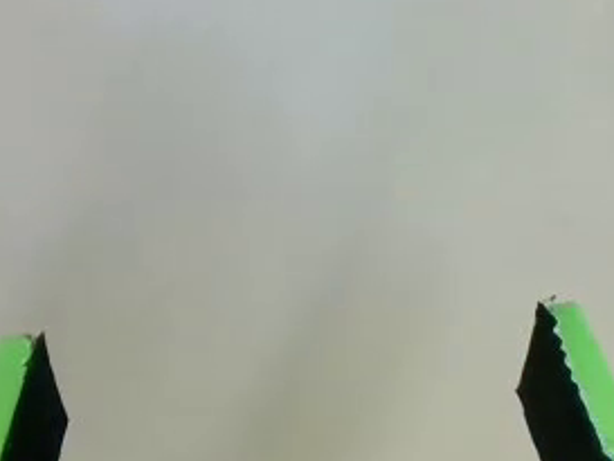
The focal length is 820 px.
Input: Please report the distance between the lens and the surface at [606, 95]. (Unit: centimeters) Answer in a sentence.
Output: The surface at [606, 95] has a depth from the camera of 29.1 centimeters.
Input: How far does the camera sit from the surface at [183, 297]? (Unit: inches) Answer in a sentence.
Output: The surface at [183, 297] sits 10.8 inches from the camera.
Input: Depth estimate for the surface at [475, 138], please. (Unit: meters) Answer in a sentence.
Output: Relative to the camera, the surface at [475, 138] sits at a depth of 0.284 meters.
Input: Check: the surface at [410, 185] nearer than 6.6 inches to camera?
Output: No
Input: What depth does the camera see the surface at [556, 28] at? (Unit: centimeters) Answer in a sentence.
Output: The distance between the lens and the surface at [556, 28] is 28.3 centimeters.
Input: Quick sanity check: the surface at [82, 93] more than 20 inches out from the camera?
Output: No
